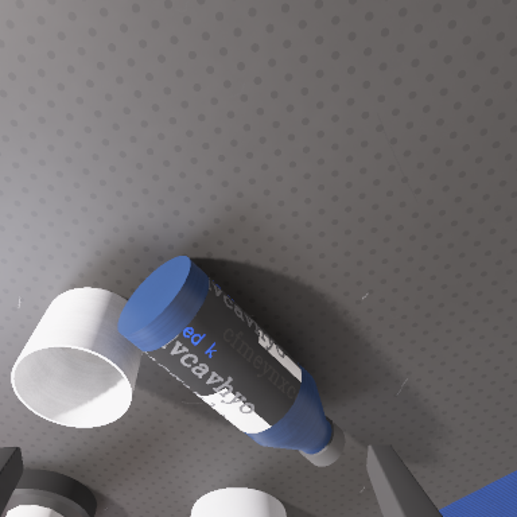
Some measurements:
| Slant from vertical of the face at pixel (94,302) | 2 degrees |
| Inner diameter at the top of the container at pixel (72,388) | 64 mm |
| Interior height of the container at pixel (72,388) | 49 mm |
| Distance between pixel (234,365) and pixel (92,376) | 113 mm |
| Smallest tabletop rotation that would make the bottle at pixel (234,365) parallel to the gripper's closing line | 50 degrees |
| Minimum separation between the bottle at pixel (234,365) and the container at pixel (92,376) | 7 mm |
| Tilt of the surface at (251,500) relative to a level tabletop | 84 degrees |
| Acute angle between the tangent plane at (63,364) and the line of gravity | 2 degrees |
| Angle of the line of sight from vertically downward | 33 degrees |
